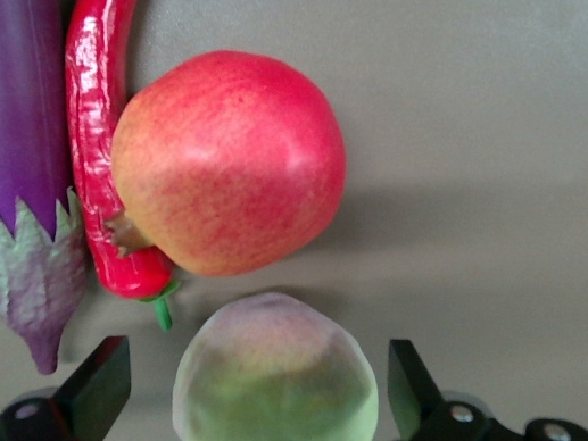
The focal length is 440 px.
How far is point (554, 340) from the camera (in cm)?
22.9
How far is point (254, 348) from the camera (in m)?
0.155
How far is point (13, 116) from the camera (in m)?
0.154
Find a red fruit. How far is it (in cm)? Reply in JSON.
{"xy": [229, 148], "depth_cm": 12.5}
